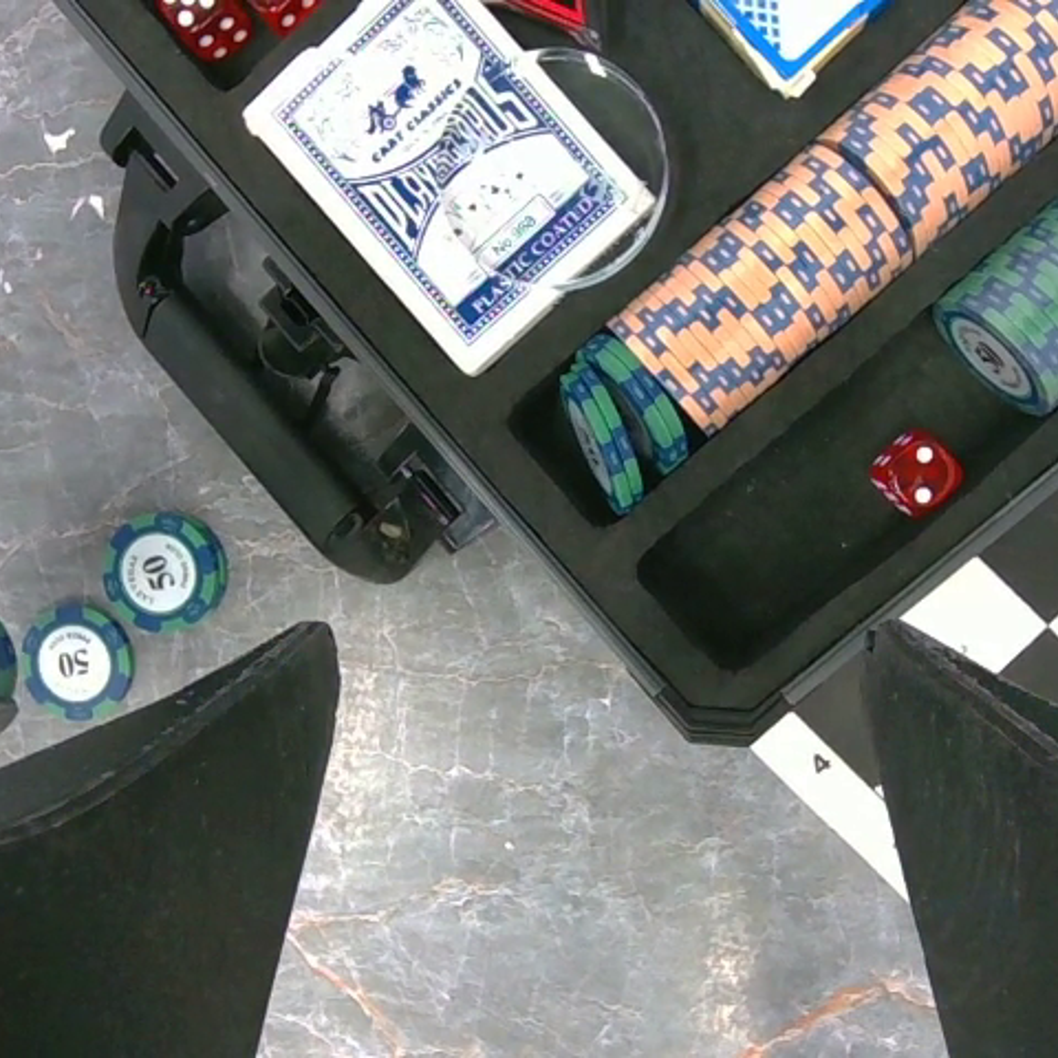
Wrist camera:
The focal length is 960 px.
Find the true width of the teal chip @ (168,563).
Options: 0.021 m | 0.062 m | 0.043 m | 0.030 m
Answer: 0.043 m
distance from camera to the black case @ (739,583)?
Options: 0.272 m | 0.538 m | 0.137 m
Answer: 0.272 m
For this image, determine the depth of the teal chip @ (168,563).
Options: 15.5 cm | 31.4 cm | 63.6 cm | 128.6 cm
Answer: 31.4 cm
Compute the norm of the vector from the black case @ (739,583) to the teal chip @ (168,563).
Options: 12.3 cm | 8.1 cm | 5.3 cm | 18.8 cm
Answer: 18.8 cm
